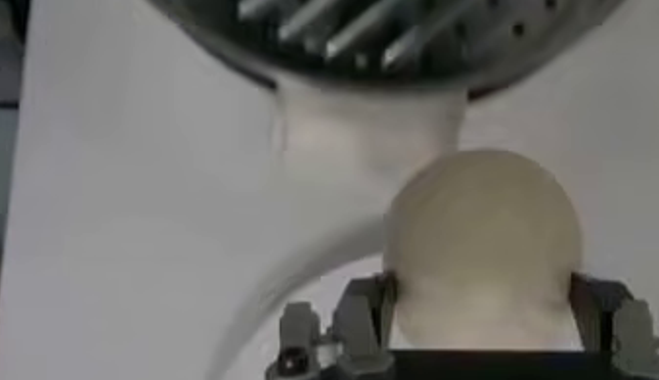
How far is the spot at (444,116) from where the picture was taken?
47.9 centimetres
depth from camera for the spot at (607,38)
47.3 centimetres
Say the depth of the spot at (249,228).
48.8 centimetres
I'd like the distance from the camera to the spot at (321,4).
34.2 centimetres
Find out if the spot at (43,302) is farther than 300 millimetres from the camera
Yep
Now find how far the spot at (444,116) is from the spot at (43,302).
31.1 centimetres
